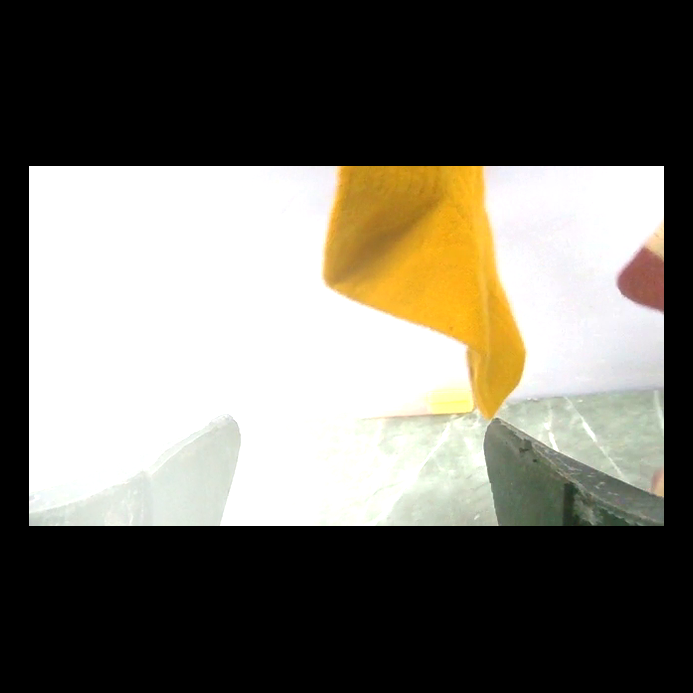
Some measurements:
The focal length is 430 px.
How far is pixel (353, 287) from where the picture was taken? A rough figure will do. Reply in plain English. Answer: Looks like 163 mm.
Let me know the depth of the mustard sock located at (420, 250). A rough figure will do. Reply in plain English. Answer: 156 mm, roughly.
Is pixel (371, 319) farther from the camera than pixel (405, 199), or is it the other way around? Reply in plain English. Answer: Looks like pixel (371, 319).
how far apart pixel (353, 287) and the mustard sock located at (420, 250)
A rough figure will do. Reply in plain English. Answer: ~28 mm
